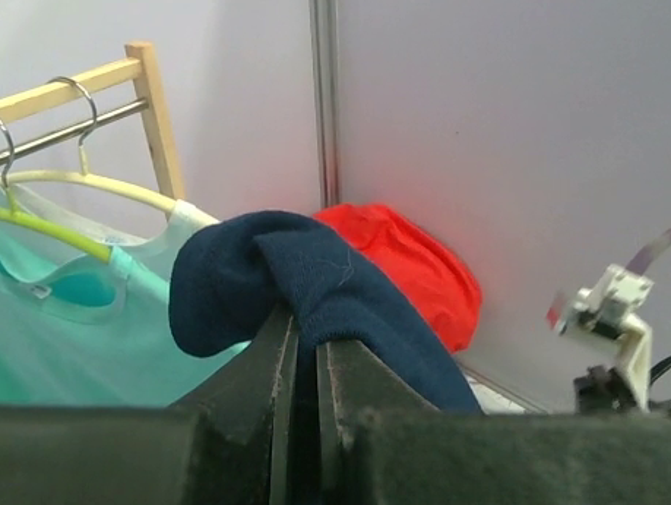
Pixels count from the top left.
Report the depth difference of the point at (32,271) with respect to the point at (221,261).
A: 30.0 cm
B: 47.6 cm
C: 75.5 cm
A: 30.0 cm
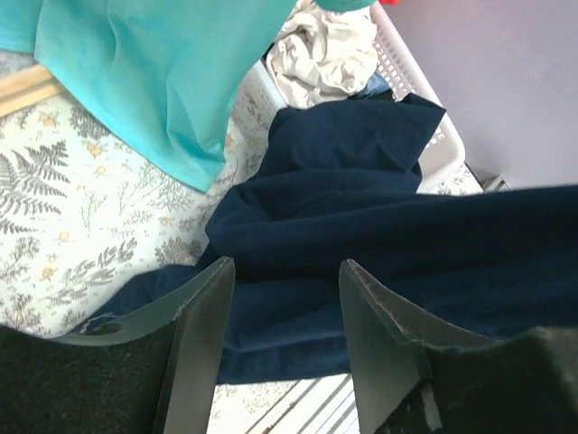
Report the depth difference of the point at (375,23) with respect to the point at (66,199).
A: 6.5 cm
B: 10.0 cm
B: 10.0 cm
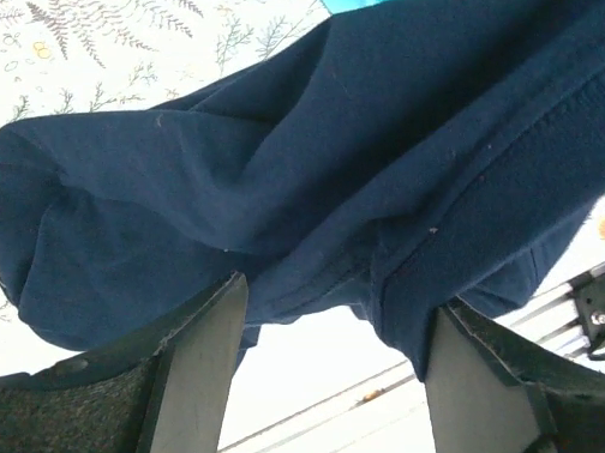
Report the depth difference of the point at (184,287) with respect to the point at (424,211).
A: 34.3 cm
B: 17.0 cm
C: 8.4 cm
D: 69.6 cm
B: 17.0 cm
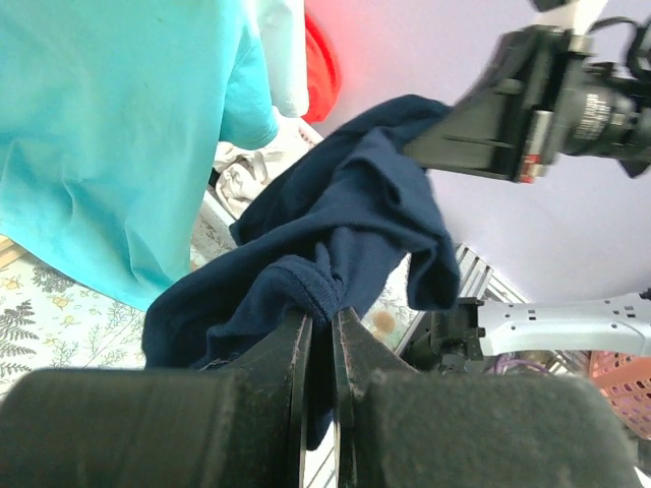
Report the depth difference of the point at (242,265) with respect to the point at (304,345).
A: 15.5 cm
B: 7.7 cm
B: 7.7 cm
